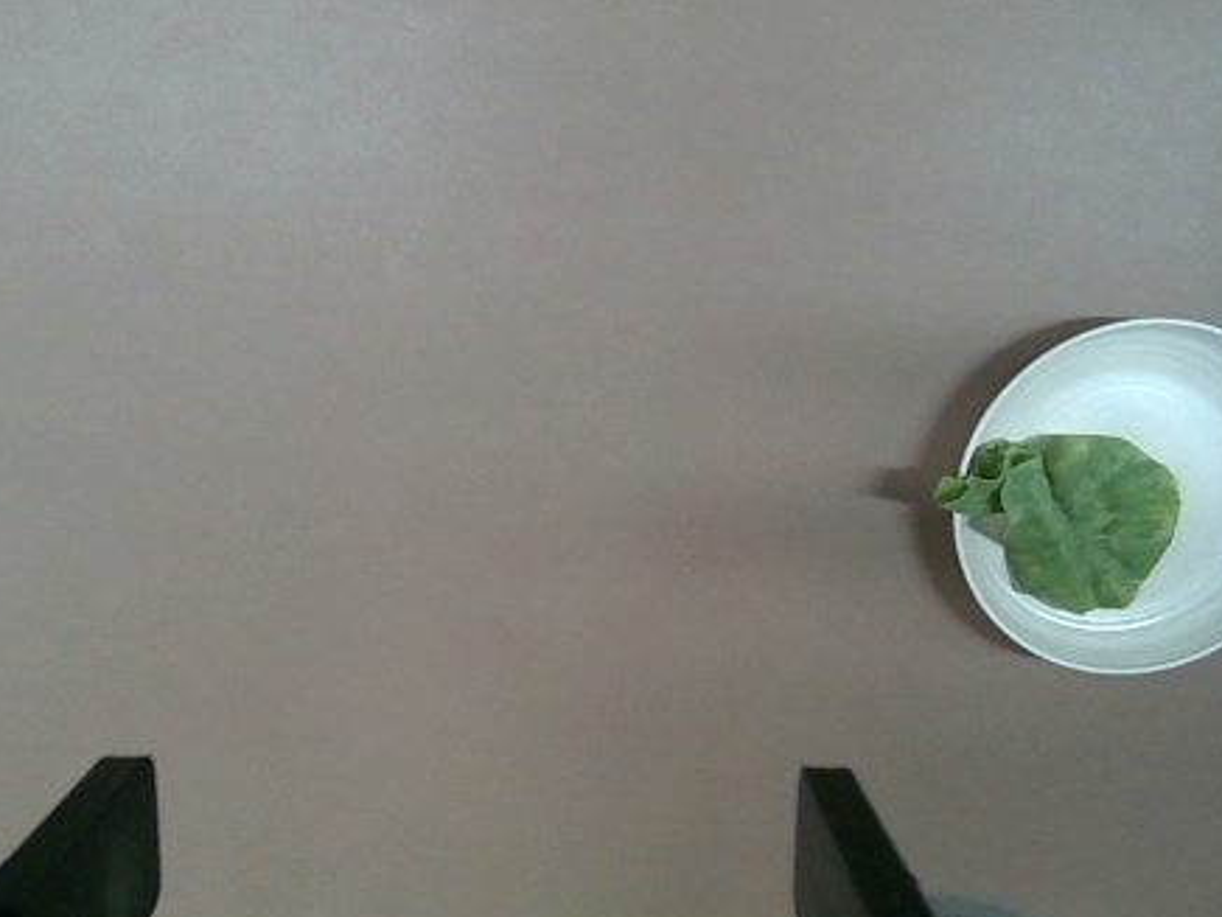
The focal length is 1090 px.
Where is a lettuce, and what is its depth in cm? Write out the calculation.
Pixel: (1083, 511)
Opposite edges: (1010, 565), (1135, 448)
Size in the image = sqrt((1135 - 1010)**2 + (565 - 448)**2) = 171 px
Real size ~ 9.0 cm
Distance = focal length * real size / size in the image = 1090 * 9.0 / 171 = 57.4 cm
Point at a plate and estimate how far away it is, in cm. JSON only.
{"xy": [1175, 385], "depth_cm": 58.1}
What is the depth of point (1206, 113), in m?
0.558
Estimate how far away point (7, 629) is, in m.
0.631
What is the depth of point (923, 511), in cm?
60.5
